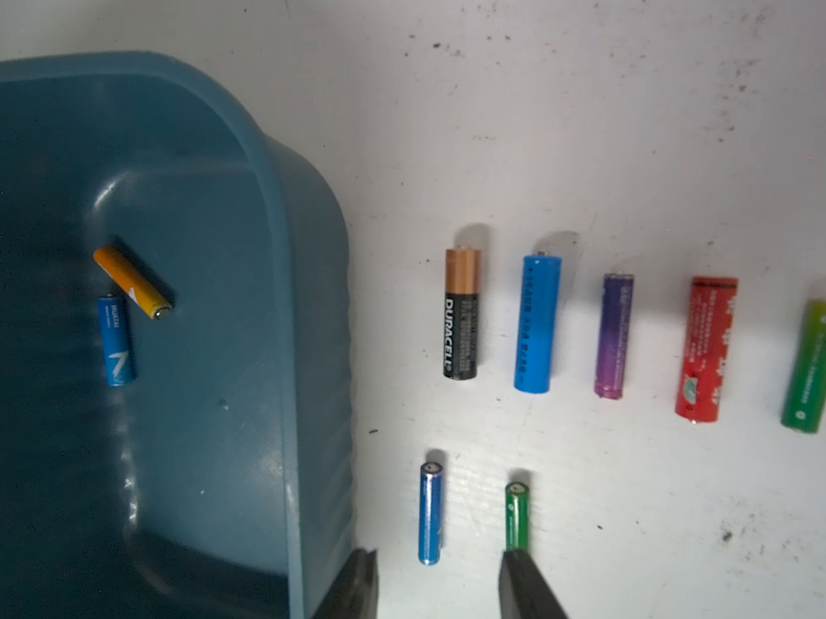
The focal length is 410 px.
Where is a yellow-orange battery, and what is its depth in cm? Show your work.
Position in the image: (119, 268)
Opposite edges: (99, 249), (166, 316)
Span in the image = sqrt((166 - 99)^2 + (316 - 249)^2) = 95 px
True span ≈ 4.3 cm
Depth = focal length * true span / span in the image = 410 * 4.3 / 95 = 18.6 cm
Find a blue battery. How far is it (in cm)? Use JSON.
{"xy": [542, 268], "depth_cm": 14.7}
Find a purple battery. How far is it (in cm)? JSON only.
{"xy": [618, 283], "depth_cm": 14.5}
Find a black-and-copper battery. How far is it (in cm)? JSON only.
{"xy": [461, 278], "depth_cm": 15.4}
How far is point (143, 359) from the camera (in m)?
0.210
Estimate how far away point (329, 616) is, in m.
0.072
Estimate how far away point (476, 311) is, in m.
0.158
